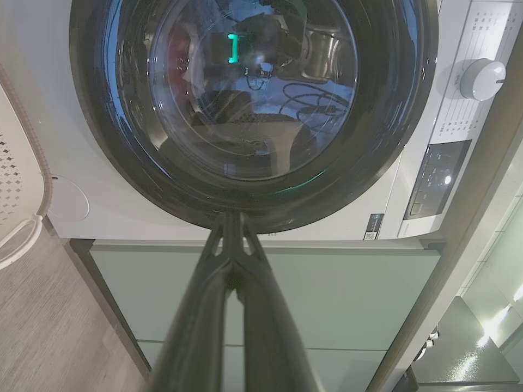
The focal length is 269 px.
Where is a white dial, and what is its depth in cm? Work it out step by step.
Position in the image: (482, 79)
Opposite edges: (475, 99), (486, 58)
Apparent span = sqrt((486 - 475)^2 + (99 - 58)^2) = 42 px
Real span ≈ 5.5 cm
Depth = focal length * real span / apparent span = 269 * 5.5 / 42 = 35.2 cm
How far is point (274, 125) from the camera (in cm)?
43.8
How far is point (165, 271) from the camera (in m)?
0.631
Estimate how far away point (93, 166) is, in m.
0.484
